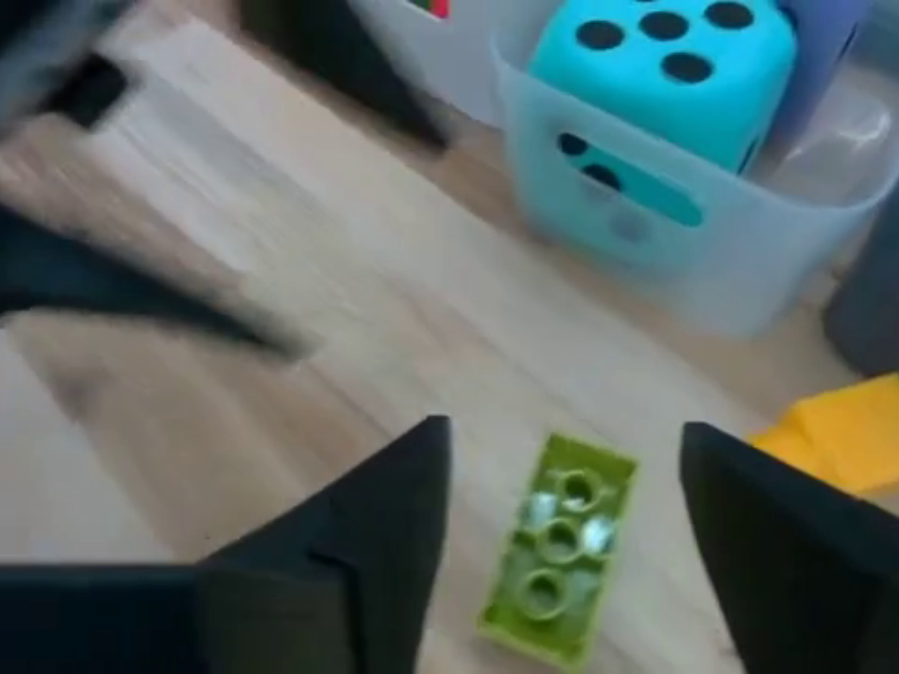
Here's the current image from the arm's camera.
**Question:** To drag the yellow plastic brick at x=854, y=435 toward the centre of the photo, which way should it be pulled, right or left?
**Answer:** left

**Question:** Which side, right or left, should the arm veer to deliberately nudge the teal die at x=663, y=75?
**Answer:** right

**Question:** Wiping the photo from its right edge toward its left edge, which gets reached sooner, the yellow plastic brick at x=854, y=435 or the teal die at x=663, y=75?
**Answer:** the yellow plastic brick

